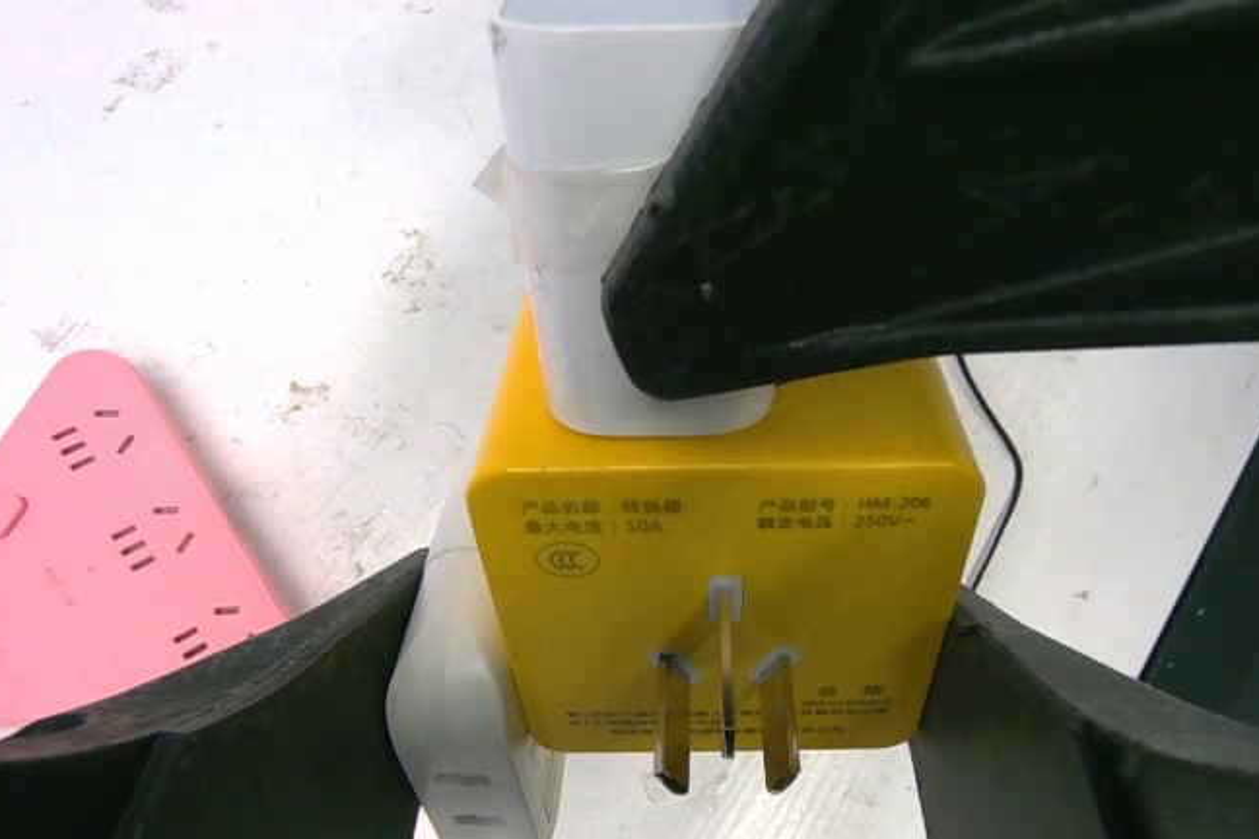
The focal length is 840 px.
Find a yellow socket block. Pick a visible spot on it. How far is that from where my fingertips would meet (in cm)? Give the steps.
Where the fingertips would meet: at (675, 572), depth ≈ 14.9 cm
Yellow socket block: at (820, 505), depth ≈ 9.6 cm
Ahead = object depth - fingertip depth = 9.6 - 14.9 = -5.3 cm
Right of the fingertips ≈ 1.8 cm
Down from the fingertips ≈ -1.4 cm
Total distance = sqrt(ahead^2 + right^2 + down^2) = sqrt((-5.3)^2 + 1.8^2 + (-1.4)^2) = 5.8 cm
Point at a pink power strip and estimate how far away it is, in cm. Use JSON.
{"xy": [82, 581], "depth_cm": 27.6}
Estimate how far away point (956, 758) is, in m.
0.113
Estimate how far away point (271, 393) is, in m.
0.333
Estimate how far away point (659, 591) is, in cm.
10.4
